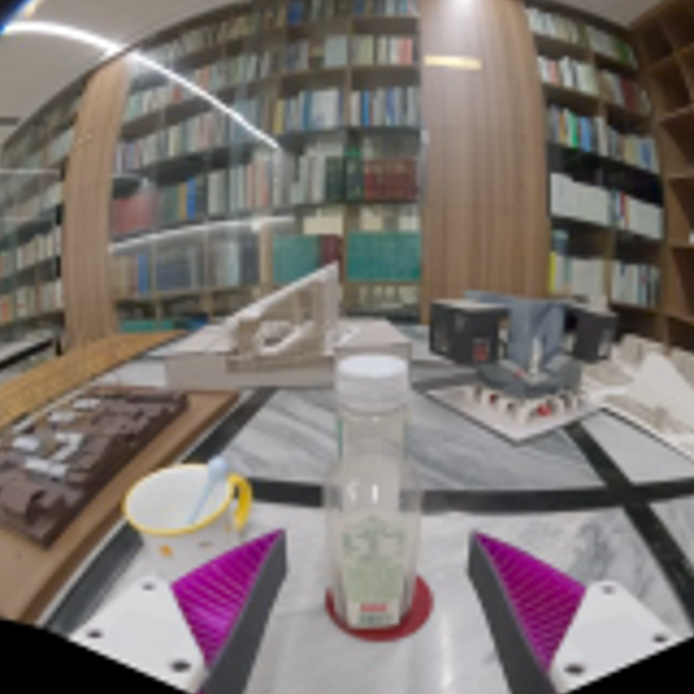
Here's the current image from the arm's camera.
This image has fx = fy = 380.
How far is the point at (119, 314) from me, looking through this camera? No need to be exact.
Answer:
Approximately 2.5 metres.
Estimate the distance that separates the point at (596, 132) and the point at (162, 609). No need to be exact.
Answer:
Approximately 2.8 metres.
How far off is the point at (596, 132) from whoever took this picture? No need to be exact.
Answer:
Approximately 1.7 metres.
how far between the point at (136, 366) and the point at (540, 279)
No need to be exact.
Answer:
Approximately 2.1 metres.
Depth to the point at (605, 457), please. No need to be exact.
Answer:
Approximately 0.5 metres.
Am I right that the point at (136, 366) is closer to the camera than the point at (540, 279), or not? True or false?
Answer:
True.
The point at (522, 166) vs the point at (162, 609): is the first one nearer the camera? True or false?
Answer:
False.
